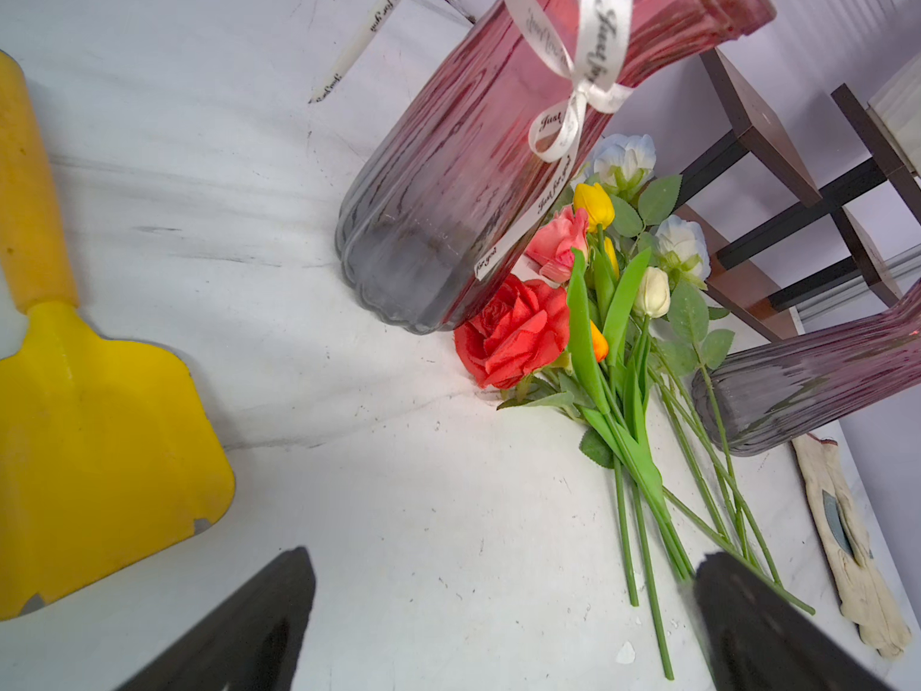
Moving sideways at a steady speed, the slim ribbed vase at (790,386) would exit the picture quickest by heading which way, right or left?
right

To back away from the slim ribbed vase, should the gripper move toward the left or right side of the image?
left

